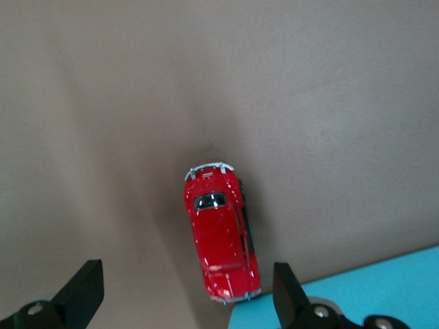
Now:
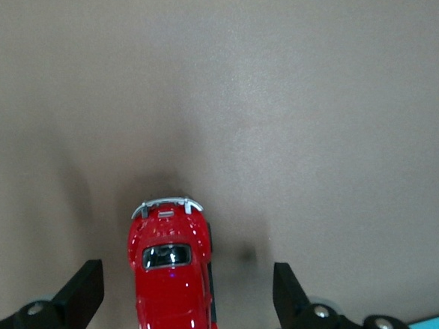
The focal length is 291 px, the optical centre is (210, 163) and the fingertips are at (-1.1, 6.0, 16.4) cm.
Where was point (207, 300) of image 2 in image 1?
[241, 232]
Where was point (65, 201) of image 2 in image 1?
[139, 173]
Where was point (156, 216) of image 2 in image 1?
[201, 177]
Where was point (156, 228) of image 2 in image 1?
[201, 185]
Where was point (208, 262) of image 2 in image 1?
[242, 206]
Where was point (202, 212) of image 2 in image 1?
[234, 171]
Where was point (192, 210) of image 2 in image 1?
[226, 171]
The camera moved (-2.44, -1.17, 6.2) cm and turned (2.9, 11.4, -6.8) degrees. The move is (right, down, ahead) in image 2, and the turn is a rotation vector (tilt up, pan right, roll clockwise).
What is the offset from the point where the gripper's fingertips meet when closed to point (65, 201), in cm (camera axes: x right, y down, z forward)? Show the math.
Same point in image 1: (139, 173)
Lens distortion: small
Corrected for the turn = (139, 173) rotated by (-2.9, -11.4, 6.8) degrees = (72, 176)
Disparity in y = 176 − 201 = -25 px
Pixels from centre = 176 − 163 = 13 px
Depth = (focal length × move down − pixels from centre × move ahead) ÷ disparity = (291 × (-1.17) − 13 × 6.2) ÷ (-25) = (-340.47 − 80.6) ÷ (-25) = -421.07 ÷ (-25) = 16.8 cm
Right of the camera = (x − centre x) × depth ÷ focal length = (65 − 210) × 16.8 ÷ 291 = -8.4 cm
Down from the camera = (y − centre y) × depth ÷ focal length = (201 − 163) × 16.8 ÷ 291 = 2.2 cm
From the fingertips = (right, down, depth) − fingertips = (-8.4, 2.2, 16.8) − (-1.1, 6.0, 16.4) = (-7.3, -3.8, 0.4) cm
Between the fingers? no
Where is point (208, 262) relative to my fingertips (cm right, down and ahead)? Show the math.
Same point in image 1: (242, 206)
Lens distortion: small
Corrected for the turn = (242, 206) rotated by (-2.9, -11.4, 6.8) degrees = (178, 221)
Disparity in y = 221 − 262 = -41 px
Pixels from centre = 221 − 163 = 58 px
Depth = (focal length × move down − pixels from centre × move ahead) ÷ disparity = (291 × (-1.17) − 58 × 6.2) ÷ (-41) = (-340.47 − 359.6) ÷ (-41) = -700.07 ÷ (-41) = 17.1 cm
Right of the camera = (x − centre x) × depth ÷ focal length = (208 − 210) × 17.1 ÷ 291 = -0.1 cm
Down from the camera = (y − centre y) × depth ÷ focal length = (262 − 163) × 17.1 ÷ 291 = 5.8 cm
From the fingertips = (right, down, depth) − fingertips = (-0.1, 5.8, 17.1) − (-1.1, 6.0, 16.4) = (1.0, -0.2, 0.7) cm
Between the fingers? maybe
